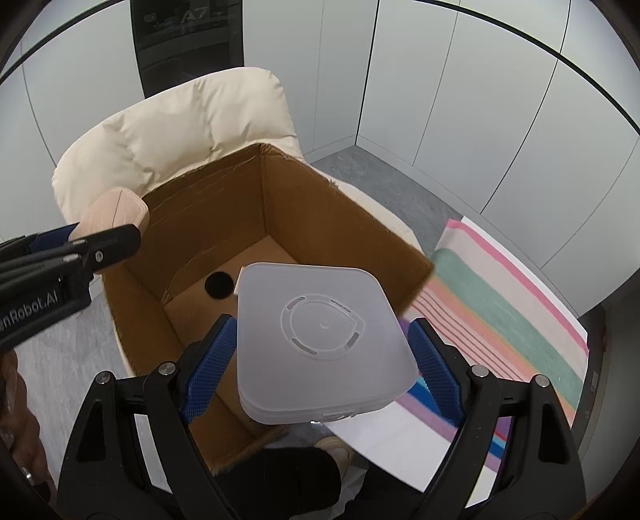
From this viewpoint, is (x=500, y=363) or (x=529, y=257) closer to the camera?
(x=500, y=363)

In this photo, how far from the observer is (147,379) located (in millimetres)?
60

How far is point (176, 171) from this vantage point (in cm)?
40.8

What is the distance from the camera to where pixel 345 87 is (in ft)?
3.583

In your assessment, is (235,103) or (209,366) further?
(235,103)

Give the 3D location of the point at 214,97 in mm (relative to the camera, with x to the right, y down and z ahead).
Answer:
(-209, -304, 381)

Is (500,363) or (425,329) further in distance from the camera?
(500,363)

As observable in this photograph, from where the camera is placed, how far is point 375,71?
1057 millimetres

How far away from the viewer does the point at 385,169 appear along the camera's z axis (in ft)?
4.505

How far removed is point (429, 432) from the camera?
0.879 ft

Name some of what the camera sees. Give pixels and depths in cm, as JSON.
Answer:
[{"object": "case", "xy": [320, 340], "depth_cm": 11.0}, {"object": "striped cloth", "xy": [500, 320], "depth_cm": 37.6}]

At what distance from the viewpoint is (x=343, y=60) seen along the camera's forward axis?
3.082 ft

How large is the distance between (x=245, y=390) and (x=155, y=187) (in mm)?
459

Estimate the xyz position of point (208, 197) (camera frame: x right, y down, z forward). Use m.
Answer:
(-0.168, -0.082, 0.333)

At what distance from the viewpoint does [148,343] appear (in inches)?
8.08

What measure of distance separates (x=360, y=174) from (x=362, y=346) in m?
1.315

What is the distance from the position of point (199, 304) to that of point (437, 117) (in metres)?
1.245

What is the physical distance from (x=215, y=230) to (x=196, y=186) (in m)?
0.102
